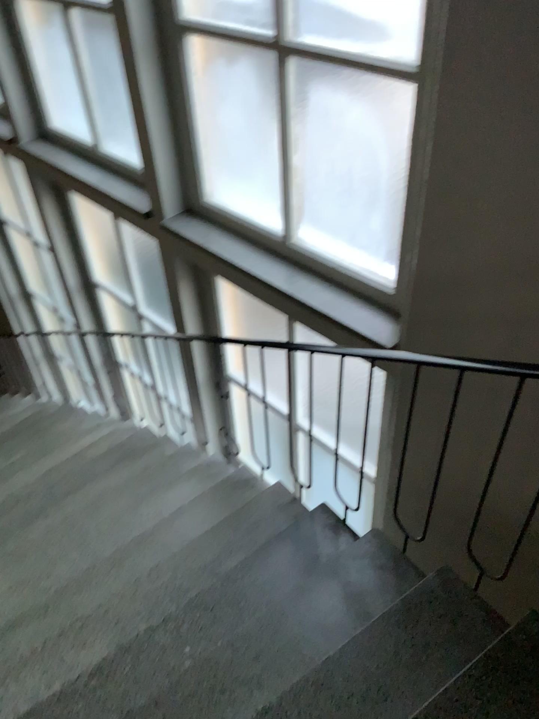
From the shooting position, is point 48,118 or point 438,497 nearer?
point 438,497

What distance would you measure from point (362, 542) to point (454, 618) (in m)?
0.56

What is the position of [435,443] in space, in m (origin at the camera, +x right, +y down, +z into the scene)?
(0.66, 0.36, 2.38)

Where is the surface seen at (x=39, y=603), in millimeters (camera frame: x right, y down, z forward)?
(-1042, 1146, 2725)

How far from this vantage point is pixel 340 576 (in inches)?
87.0

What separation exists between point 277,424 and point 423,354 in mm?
1650

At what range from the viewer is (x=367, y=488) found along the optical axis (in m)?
2.83

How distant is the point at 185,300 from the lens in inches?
141

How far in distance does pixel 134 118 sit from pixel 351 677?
8.24 ft

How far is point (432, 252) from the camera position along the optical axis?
189 centimetres

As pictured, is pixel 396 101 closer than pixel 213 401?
Yes

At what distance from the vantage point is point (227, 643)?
2.06m

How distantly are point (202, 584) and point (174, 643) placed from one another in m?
0.30

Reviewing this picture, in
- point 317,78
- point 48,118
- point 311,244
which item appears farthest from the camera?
point 48,118

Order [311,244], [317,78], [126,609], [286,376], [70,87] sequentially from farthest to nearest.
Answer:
[70,87] → [286,376] → [311,244] → [126,609] → [317,78]

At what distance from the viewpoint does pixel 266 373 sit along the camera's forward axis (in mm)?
3607

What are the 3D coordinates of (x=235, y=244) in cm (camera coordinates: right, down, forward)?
(-16, -53, 297)

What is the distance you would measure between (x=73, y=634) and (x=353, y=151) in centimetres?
221

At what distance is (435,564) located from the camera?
2689 millimetres

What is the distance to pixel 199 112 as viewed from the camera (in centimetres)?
285

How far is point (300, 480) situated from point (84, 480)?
149cm

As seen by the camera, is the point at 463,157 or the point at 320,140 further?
the point at 320,140

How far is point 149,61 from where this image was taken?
107 inches
